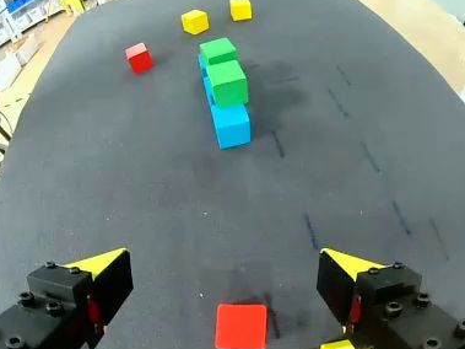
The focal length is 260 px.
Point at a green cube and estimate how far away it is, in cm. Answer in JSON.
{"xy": [227, 78], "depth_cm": 21.4}
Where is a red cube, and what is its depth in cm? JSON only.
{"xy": [136, 54], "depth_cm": 31.1}
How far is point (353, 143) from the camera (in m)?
0.235
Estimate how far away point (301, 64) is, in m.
0.308
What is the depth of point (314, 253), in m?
0.183
